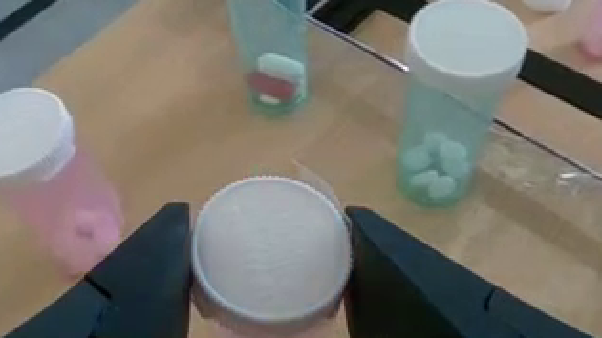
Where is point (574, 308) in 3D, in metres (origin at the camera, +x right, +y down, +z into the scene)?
(0.073, 0.037, 0.180)

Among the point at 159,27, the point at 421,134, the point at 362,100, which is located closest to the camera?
the point at 421,134

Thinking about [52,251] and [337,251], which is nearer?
[337,251]

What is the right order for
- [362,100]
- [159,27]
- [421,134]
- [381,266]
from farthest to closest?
[159,27] → [362,100] → [421,134] → [381,266]

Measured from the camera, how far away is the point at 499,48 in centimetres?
15.1

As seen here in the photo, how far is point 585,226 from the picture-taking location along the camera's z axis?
193mm

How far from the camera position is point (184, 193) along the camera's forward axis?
20.2cm

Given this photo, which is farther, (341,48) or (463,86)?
(341,48)

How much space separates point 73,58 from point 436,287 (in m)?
0.20

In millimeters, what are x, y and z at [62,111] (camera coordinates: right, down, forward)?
(-59, -14, 147)

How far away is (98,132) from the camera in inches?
8.47

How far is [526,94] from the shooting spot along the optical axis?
1.334 ft

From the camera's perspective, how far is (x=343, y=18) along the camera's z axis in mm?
433

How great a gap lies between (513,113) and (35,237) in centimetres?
30.3

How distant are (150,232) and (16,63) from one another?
1.73m

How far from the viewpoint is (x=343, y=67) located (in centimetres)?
23.0

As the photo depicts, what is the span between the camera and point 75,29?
1682 mm

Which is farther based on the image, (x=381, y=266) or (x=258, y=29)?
(x=258, y=29)

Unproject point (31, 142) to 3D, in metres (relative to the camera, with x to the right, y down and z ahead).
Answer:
(-0.065, -0.006, 0.142)

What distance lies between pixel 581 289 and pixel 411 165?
0.06 m

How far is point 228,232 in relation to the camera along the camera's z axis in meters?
0.10

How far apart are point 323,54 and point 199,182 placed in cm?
7.0

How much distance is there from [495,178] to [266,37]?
0.08m
